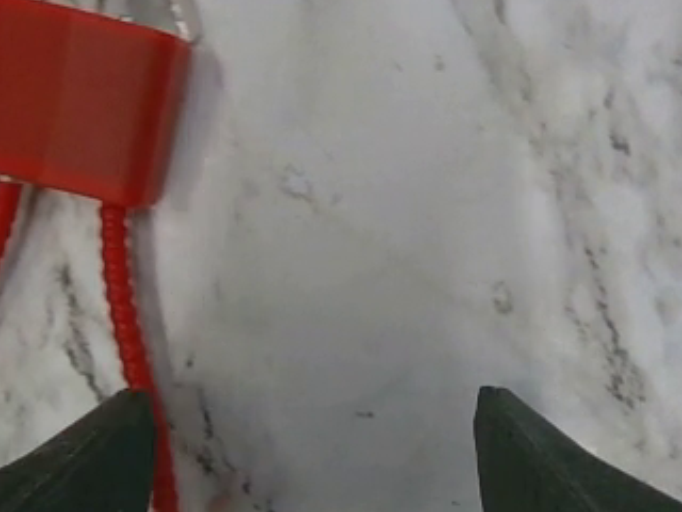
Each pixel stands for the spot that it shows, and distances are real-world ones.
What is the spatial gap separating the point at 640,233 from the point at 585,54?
34mm

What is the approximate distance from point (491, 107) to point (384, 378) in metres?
0.06

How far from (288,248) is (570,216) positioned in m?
0.05

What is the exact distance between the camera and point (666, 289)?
0.511ft

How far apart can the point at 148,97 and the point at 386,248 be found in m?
0.05

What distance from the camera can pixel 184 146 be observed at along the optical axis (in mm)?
161

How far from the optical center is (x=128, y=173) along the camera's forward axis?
145mm

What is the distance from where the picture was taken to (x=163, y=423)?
0.16 meters

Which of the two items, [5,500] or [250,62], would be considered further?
[250,62]

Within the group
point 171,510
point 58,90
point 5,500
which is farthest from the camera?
point 171,510

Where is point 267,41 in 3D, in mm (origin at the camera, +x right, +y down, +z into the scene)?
(-14, -40, 159)

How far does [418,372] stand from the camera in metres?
0.16

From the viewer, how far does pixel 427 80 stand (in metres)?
0.16

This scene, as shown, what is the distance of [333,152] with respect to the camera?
15.9cm

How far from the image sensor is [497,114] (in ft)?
0.51

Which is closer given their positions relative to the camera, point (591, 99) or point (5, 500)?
point (5, 500)

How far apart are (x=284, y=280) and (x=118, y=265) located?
31 mm

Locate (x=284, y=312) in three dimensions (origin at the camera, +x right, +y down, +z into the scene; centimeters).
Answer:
(-1.1, 1.1, 16.1)

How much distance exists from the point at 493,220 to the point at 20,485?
0.10 m

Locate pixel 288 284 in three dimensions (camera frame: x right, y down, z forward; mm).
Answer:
(-10, 6, 161)

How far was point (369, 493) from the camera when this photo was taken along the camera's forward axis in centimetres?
16.2

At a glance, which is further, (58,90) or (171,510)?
(171,510)

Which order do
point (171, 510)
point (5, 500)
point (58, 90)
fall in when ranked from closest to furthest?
point (5, 500) → point (58, 90) → point (171, 510)
